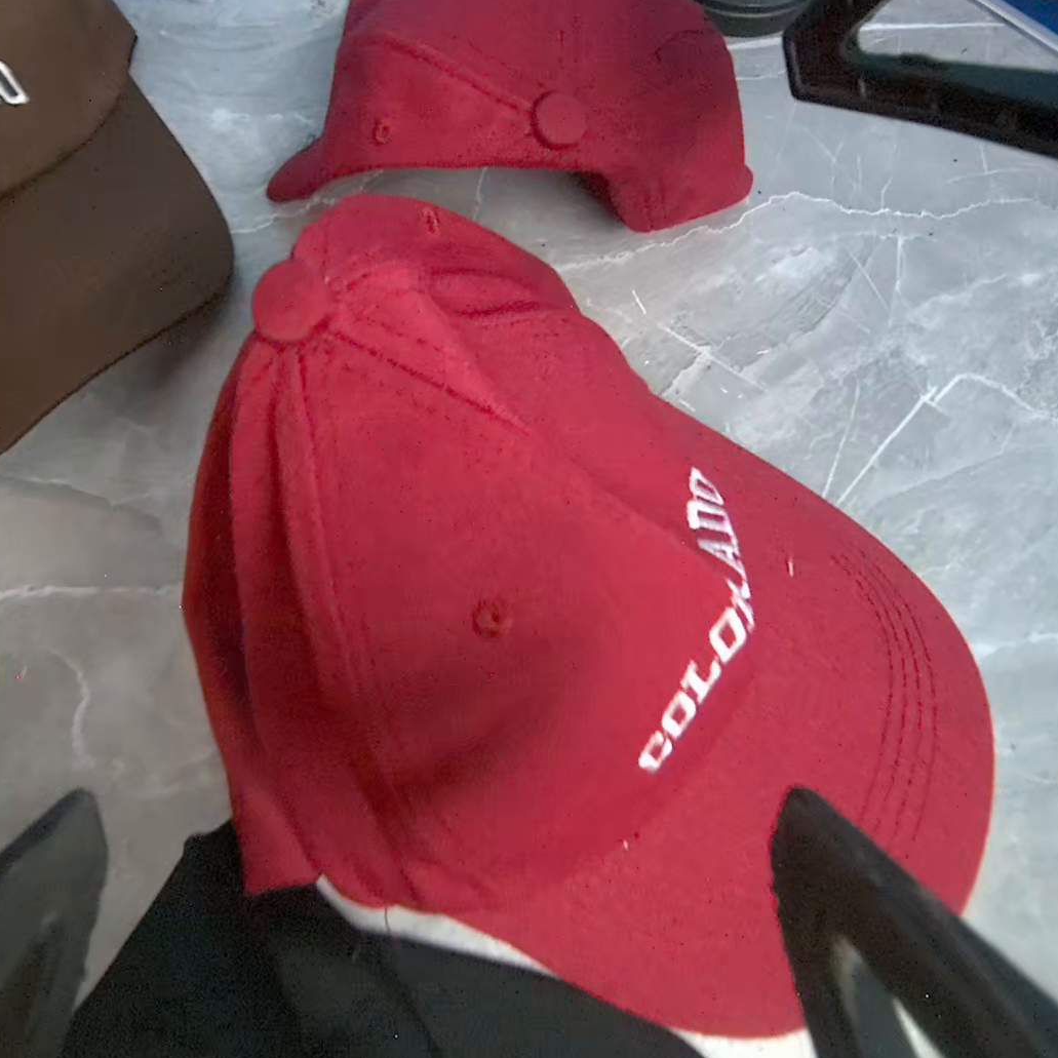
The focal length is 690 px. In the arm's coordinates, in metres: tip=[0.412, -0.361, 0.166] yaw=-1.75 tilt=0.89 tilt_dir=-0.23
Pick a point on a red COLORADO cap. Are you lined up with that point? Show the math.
Red COLORADO cap: pixel (523, 48)
Where the gripper would land if it went straight down: (430, 805)
Gap right in the image ≈ 0.026 m
Gap up in the image ≈ 0.192 m
Image right, in the arm's axes = (cos(yaw), sin(yaw)) = (cos(-1.75), sin(-1.75)) = (-0.178, -0.984)
Image up, in the arm's axes = (-sin(yaw), cos(yaw)) = (0.984, -0.178)
Move = gap right × image right + gap up × image up = 0.026 × (-0.178, -0.984) + 0.192 × (0.984, -0.178) = (0.184, -0.060) m
Target = tip + move = (0.412, -0.361) + (0.184, -0.060) = (0.596, -0.421) m
Length of the move = √(0.184² + (-0.060)²) = 0.194 m
Lined up (within 0.02 m)? 0.194 ≥ 0.02, so no
